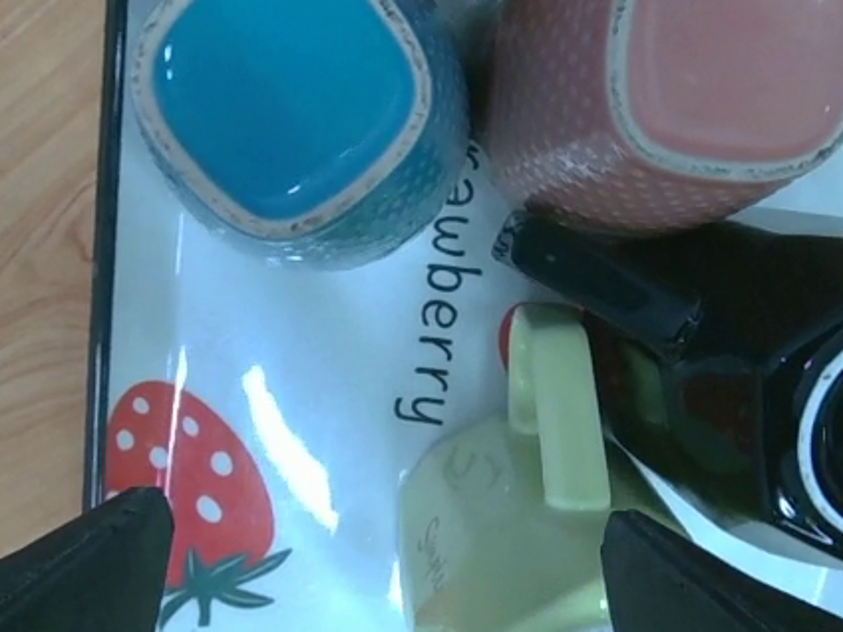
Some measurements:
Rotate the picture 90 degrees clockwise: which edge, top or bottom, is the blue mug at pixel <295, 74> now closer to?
top
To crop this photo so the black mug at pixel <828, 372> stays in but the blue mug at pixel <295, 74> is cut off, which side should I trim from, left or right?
left
